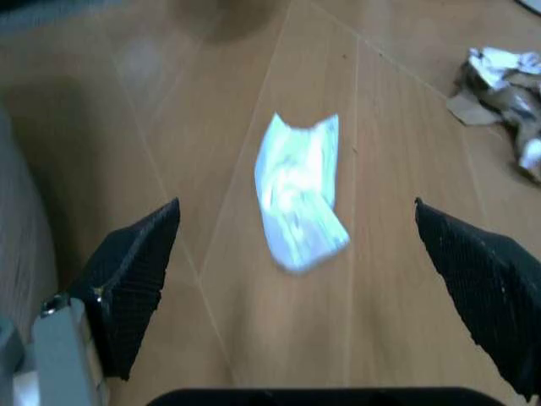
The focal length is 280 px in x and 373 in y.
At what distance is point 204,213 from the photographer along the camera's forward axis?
0.311 metres

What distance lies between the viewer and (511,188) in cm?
30.6

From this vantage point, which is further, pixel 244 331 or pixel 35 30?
pixel 35 30

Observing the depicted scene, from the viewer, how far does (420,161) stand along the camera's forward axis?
334mm

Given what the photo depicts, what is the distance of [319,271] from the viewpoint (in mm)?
269

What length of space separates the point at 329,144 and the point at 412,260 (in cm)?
13.4

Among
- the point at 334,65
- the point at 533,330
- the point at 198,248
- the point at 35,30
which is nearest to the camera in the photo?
the point at 533,330

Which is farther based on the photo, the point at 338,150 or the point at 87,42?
the point at 87,42

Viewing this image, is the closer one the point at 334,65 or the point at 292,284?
the point at 292,284

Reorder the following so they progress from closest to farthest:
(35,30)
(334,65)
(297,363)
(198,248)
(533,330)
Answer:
(533,330) < (297,363) < (198,248) < (334,65) < (35,30)

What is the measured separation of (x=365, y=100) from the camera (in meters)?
0.399

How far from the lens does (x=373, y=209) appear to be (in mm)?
302

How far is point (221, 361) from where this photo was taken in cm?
23.4

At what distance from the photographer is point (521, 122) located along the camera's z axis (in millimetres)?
344

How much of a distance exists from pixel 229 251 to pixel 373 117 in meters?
0.244

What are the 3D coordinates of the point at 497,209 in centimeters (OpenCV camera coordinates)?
(25.0, 0.4, 29.3)

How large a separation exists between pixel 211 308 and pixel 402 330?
0.566 ft

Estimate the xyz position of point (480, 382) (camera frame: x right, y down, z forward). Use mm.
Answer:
(169, 106, 214)

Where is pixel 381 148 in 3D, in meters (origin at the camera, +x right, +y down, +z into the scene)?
(0.145, -0.053, 0.348)

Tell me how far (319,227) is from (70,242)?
0.882 ft

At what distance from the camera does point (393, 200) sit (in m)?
0.306

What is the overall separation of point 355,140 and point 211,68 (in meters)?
0.261

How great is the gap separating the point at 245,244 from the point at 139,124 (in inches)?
8.95
